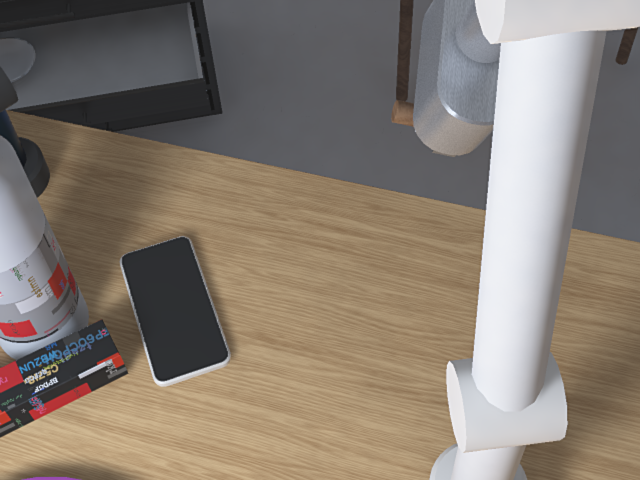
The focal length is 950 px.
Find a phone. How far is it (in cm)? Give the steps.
Location: (174, 311)
Edges: (137, 322), (211, 298)
Span in pixels = √((211 - 137)² + (322 - 298)²) = 78 px
Real span ≈ 7.3 cm
Distance from the camera = focal length · real span / span in pixels = 950 · 7.3 / 78 = 88.9 cm
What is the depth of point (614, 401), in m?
0.85
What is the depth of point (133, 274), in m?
0.94
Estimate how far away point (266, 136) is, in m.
2.18
